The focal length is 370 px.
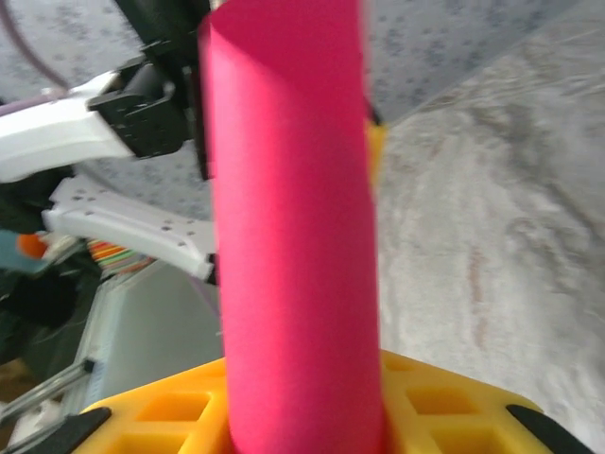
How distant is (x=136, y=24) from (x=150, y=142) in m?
0.09

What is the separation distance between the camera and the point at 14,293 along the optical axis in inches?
96.94

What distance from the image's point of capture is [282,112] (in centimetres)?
5.1

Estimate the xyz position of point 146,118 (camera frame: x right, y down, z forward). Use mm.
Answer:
(-116, -80, 271)

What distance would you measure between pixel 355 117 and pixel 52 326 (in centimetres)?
332.2

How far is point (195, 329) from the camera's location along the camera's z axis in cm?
65.2

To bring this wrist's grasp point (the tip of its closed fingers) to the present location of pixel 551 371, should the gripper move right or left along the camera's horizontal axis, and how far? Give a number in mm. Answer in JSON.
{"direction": "right", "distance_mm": 222}

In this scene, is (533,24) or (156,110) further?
(533,24)

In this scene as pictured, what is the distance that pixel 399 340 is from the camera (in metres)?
0.43

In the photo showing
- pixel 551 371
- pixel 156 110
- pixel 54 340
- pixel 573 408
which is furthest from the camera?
pixel 54 340

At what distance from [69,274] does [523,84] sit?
2.77m

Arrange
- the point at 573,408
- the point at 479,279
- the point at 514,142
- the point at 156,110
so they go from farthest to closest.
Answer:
the point at 514,142 → the point at 479,279 → the point at 573,408 → the point at 156,110

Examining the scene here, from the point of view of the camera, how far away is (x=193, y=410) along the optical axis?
2.81 inches

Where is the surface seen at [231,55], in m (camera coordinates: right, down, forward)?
(-0.010, -0.024, 0.052)

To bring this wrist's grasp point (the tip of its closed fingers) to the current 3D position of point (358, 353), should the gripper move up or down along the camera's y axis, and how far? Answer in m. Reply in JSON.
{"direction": "up", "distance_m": 0.016}

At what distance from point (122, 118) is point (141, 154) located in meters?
0.04

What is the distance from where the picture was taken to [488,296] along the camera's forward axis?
1.306 ft

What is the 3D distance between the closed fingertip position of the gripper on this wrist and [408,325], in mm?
367

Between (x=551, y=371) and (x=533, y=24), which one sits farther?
(x=533, y=24)

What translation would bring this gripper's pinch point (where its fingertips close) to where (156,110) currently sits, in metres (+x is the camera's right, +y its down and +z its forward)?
(-0.106, -0.119, 0.169)

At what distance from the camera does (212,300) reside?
67.0 cm

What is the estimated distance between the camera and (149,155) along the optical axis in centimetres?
30.6

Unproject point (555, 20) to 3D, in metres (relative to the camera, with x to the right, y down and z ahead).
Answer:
(0.405, -0.334, 0.590)

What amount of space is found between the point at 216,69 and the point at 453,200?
0.49 metres

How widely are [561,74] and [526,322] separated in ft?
1.24

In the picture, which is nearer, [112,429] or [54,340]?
[112,429]

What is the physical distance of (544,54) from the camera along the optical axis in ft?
1.83
